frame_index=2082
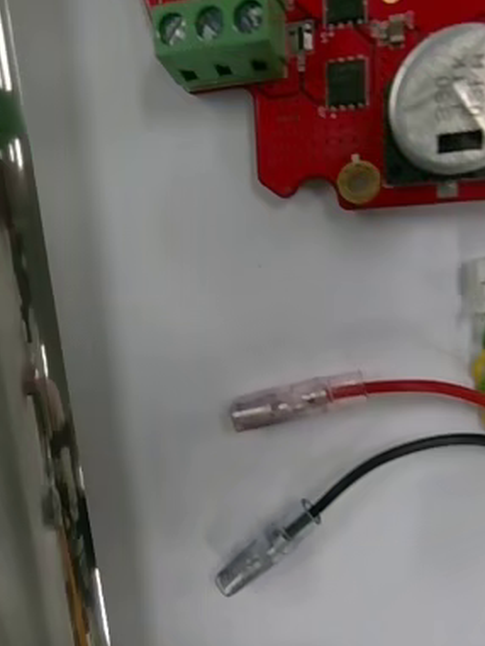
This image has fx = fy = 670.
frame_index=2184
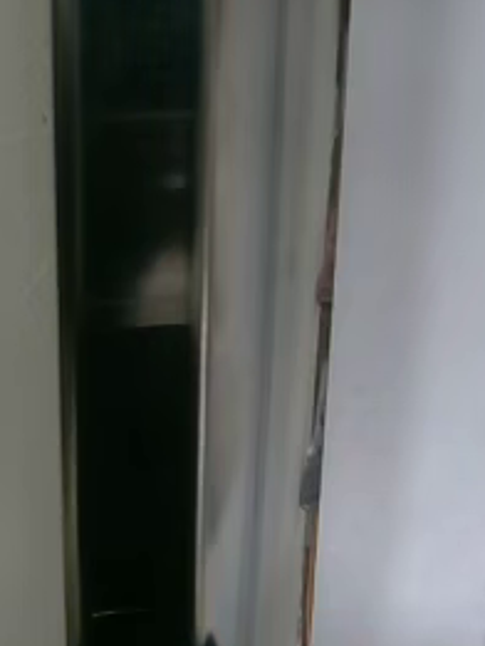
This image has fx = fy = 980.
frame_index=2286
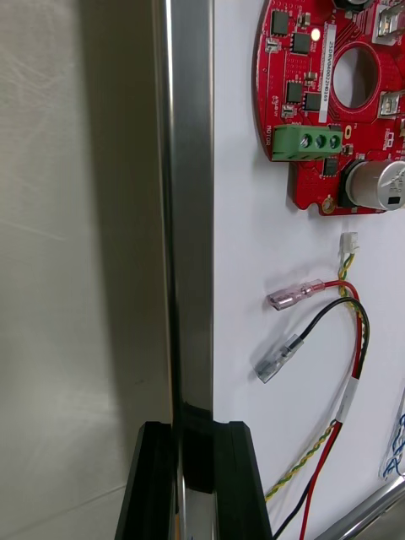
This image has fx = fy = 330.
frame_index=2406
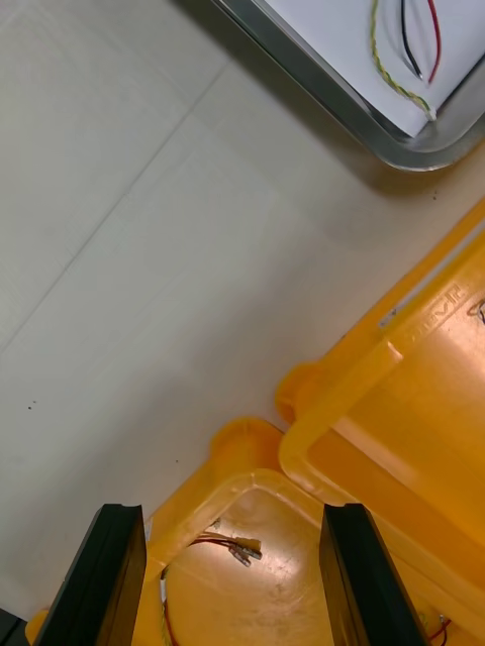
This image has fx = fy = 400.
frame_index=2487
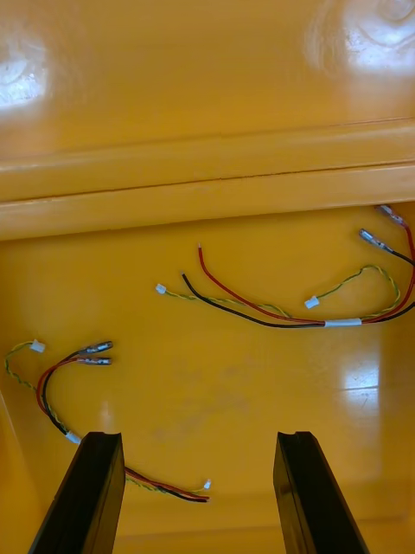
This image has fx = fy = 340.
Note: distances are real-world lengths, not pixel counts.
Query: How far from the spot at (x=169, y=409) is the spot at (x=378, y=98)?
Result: 23.2 centimeters
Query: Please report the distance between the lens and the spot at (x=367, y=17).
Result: 16.9 centimeters
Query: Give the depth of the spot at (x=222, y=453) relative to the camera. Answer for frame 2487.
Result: 25.6 centimeters
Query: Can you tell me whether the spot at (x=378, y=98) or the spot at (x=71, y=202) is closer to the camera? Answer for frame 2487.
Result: The spot at (x=71, y=202)
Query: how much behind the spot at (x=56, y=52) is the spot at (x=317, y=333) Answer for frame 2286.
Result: 7.7 centimeters
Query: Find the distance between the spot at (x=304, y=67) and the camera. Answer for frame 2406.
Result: 20.2 centimeters
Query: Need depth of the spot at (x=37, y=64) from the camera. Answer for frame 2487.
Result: 17.3 centimeters
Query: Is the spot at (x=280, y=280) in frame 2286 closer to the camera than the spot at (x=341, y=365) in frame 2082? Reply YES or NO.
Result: NO
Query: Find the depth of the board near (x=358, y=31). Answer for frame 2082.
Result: 9.9 centimeters
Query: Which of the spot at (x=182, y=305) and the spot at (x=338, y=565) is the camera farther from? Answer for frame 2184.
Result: The spot at (x=338, y=565)
